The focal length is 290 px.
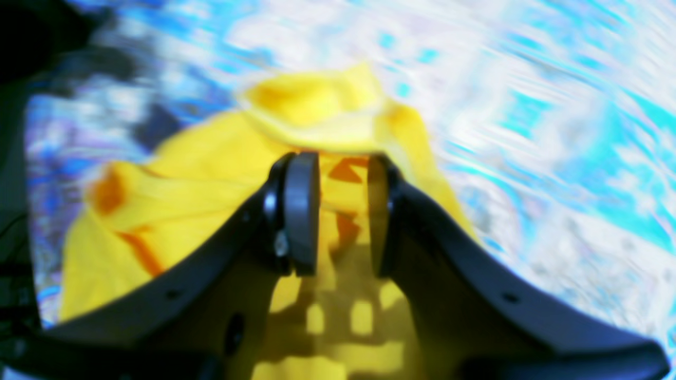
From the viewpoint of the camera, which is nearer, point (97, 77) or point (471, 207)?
point (471, 207)

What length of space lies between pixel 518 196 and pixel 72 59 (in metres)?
0.334

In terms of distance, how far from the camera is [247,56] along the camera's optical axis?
0.671ft

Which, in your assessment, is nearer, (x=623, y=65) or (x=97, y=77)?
(x=623, y=65)

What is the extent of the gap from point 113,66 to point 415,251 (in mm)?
259

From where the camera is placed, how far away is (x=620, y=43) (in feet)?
0.578

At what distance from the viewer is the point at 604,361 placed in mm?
40

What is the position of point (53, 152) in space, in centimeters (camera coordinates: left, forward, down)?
(21.2, 21.2, -2.8)

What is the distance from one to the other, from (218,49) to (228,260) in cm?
19.3

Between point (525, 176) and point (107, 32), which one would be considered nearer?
point (525, 176)

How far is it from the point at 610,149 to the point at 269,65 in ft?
0.721

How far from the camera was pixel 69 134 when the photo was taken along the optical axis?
212 millimetres

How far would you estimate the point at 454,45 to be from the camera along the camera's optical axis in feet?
0.616

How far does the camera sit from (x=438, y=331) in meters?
0.070

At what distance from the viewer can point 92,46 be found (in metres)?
0.221

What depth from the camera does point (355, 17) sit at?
0.199m

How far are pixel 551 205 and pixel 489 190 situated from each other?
3.5cm

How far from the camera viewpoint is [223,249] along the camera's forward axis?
0.233 feet

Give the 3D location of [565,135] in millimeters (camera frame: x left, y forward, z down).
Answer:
(-136, 172, -33)

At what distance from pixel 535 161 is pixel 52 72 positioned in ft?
1.158

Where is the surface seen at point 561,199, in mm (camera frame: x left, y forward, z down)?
(-129, 167, 5)
